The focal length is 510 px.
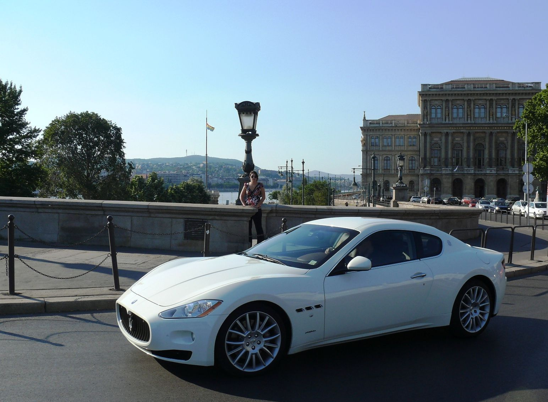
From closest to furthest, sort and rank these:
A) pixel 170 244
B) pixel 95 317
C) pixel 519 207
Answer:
pixel 95 317 → pixel 170 244 → pixel 519 207

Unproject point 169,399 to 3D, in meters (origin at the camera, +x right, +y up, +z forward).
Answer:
(-0.84, -1.60, 4.16)

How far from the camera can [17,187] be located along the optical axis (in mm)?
46625

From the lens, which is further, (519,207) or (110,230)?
(519,207)

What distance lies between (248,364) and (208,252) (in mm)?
5157

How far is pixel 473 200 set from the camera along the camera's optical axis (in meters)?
75.1

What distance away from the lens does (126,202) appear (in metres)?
12.6

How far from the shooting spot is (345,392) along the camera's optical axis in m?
4.38

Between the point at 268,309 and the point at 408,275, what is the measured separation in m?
1.78

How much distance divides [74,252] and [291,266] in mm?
7470

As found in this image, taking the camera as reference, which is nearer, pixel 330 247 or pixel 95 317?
pixel 330 247

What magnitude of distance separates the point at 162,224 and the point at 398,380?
336 inches

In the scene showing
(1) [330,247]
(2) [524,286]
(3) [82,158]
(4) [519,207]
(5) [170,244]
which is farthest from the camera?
(3) [82,158]

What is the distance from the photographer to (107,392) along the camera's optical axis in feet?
14.0

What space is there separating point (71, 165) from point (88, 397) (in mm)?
66731

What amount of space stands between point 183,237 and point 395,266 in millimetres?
7492

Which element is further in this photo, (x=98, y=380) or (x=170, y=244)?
(x=170, y=244)

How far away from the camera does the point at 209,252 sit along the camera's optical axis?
1206cm

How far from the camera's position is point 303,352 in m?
5.56

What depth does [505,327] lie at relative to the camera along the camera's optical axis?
677cm

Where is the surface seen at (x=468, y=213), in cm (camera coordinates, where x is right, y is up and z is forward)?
(621, -41, 1642)

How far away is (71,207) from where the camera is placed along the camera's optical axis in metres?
12.5

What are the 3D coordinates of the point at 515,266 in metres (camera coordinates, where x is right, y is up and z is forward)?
(5.52, -1.49, 11.76)
